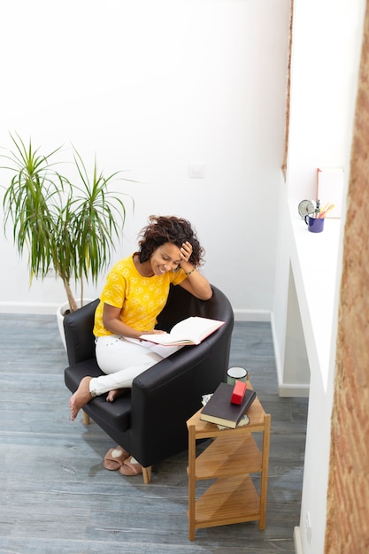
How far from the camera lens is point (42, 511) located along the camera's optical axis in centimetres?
293

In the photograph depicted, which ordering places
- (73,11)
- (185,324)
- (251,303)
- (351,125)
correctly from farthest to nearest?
(251,303), (73,11), (185,324), (351,125)

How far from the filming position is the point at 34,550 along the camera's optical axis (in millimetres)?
2754

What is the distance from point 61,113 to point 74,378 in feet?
5.71

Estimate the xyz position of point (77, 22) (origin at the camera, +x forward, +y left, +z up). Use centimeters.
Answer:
(378, 63, 150)

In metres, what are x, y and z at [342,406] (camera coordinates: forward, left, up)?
(1.60, -0.39, -0.32)

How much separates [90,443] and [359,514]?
220 cm

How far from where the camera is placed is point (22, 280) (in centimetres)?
452

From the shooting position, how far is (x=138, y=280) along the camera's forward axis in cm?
311

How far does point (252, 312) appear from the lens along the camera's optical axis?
4.45 metres

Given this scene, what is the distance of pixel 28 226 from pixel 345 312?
2.53 metres

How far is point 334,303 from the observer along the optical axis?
1750 mm

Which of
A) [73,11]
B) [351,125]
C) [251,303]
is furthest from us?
[251,303]

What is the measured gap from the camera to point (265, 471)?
2721mm

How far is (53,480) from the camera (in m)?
3.11

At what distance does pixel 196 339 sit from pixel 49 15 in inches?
86.3

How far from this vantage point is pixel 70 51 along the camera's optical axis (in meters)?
3.85

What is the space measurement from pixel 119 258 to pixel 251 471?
206 cm

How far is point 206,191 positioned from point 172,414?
5.56 ft

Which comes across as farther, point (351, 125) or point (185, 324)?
point (185, 324)

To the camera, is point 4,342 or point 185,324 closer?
point 185,324

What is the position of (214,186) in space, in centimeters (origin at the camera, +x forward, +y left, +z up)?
(411, -19, 58)

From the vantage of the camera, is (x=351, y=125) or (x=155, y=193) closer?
(x=351, y=125)
